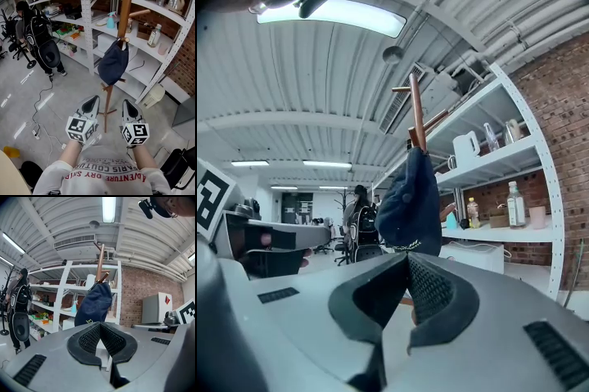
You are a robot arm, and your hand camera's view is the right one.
Prompt: Measured from the camera, is the surface at column 328, row 172 farther than the surface at column 402, row 134?
Response: Yes

Prompt: i need the depth for the surface at column 468, row 116
Use cm. No need to be exact.
Response: 72 centimeters

Prompt: Work out how far the surface at column 491, row 190 is from the camera's viewpoint. Use cm. No need to be exact.
Response: 103 centimeters

Prompt: What's the depth of the surface at column 489, row 223 in this frame in cm? No need to be exact.
Response: 81 centimeters

Prompt: Does the camera see the surface at column 484, row 232 at a greater distance than the surface at column 490, row 206?
Response: No

Prompt: How much distance lies between the surface at column 490, row 206 and the surface at column 484, row 232, point to point in cm? No need to be exact.
Response: 72 centimeters

